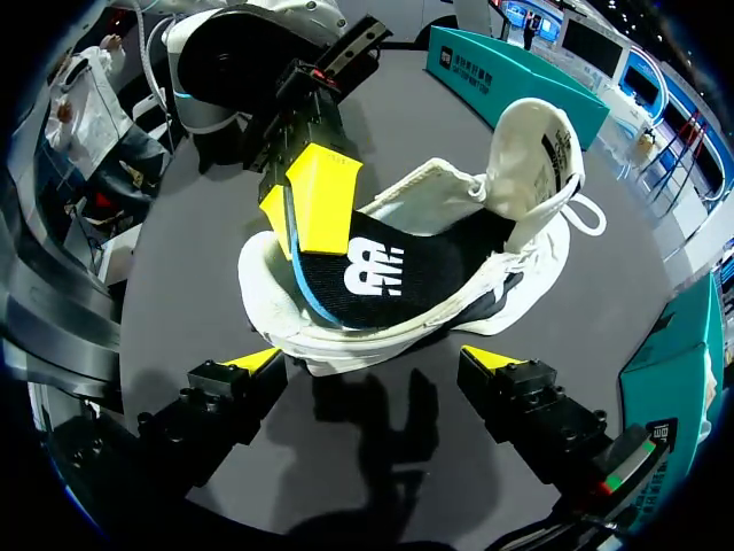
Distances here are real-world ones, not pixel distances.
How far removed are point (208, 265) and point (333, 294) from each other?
0.21 metres

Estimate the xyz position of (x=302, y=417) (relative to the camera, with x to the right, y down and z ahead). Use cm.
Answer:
(-5.7, 12.4, 16.3)

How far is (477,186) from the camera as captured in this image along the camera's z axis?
0.439 feet

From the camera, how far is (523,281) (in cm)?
16.6

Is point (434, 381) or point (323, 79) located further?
point (434, 381)

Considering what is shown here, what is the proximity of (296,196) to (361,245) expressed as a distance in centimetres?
3.9

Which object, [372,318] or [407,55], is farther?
[407,55]

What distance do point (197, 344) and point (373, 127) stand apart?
367 mm

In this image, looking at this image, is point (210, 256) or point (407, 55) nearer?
point (210, 256)

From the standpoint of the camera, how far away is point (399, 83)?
0.43 metres

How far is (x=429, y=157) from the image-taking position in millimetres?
300

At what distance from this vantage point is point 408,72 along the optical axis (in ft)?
1.55

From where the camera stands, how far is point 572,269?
223 mm

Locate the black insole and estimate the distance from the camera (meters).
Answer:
[379, 270], 0.117 meters

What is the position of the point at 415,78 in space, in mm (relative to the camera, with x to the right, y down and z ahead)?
(104, -443, 452)

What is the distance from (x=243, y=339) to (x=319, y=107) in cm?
19.4

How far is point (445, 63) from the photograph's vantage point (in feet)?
1.29

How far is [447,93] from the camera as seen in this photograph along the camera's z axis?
1.358 feet
